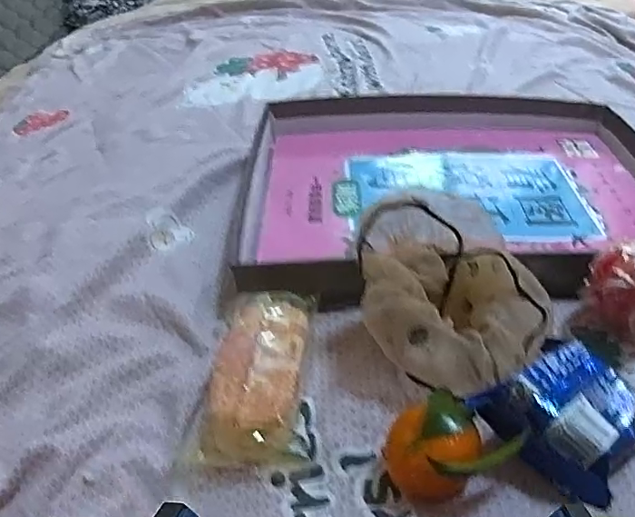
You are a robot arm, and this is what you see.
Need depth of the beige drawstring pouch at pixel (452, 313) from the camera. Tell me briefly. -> The camera is 256 millimetres from the beige drawstring pouch at pixel (452, 313).
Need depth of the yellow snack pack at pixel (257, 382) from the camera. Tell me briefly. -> The camera is 235 millimetres from the yellow snack pack at pixel (257, 382).
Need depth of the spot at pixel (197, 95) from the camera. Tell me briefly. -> The camera is 559 millimetres from the spot at pixel (197, 95).
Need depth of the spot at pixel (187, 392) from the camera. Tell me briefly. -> The camera is 253 millimetres from the spot at pixel (187, 392).
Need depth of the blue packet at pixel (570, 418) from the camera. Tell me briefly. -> The camera is 185 millimetres from the blue packet at pixel (570, 418).
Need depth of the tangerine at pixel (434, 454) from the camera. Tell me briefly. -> The camera is 191 millimetres from the tangerine at pixel (434, 454).
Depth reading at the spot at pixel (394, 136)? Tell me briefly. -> Maybe 456 millimetres.
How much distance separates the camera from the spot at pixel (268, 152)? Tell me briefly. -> Looks like 432 millimetres.
